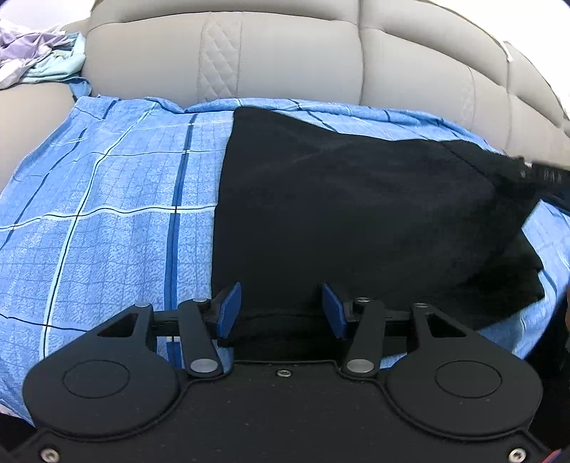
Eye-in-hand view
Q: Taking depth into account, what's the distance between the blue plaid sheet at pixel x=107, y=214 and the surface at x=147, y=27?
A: 54.0 cm.
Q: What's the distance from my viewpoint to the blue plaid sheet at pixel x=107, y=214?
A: 18.8 cm.
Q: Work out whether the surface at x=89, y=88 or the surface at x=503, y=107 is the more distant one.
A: The surface at x=503, y=107.
